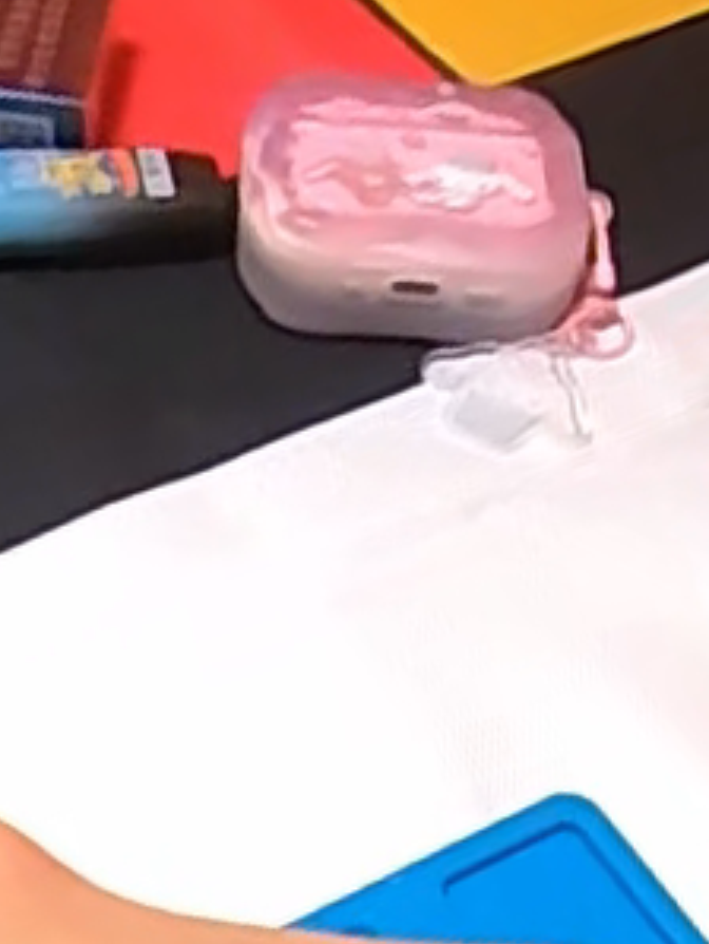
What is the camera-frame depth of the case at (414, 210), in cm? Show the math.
Edges: (236, 223), (595, 223)
Physical span parallel to the image plane: about 6.8 cm
Apparent span = 595 - 236 = 359 px
Focal length: about 1900 px
Distance from the camera = focal length * physical span / apparent span = 1900 * 6.8 / 359 = 36.0 cm
